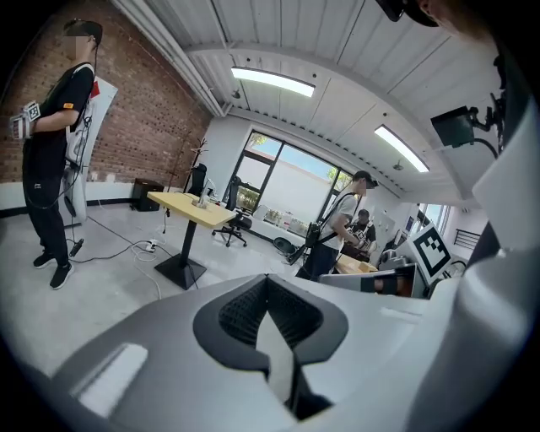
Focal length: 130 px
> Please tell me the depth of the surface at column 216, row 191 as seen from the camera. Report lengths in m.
About 3.18 m from the camera.
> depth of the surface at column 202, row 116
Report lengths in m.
It's roughly 2.53 m from the lens.
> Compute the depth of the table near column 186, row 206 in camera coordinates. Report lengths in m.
Somewhere near 0.88 m.
